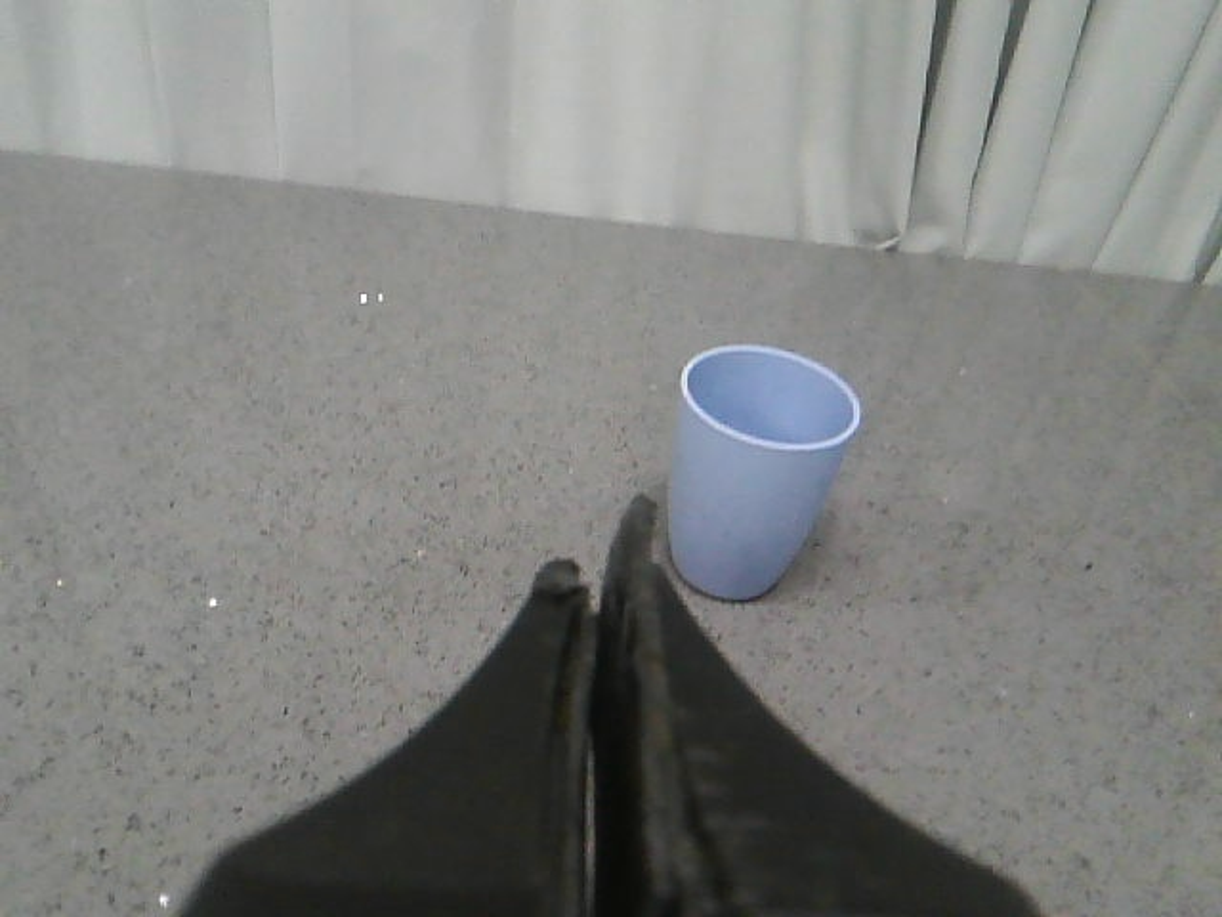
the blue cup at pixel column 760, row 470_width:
6.9 centimeters
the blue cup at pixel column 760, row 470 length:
11.9 centimeters
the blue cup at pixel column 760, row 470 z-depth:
38.2 centimeters
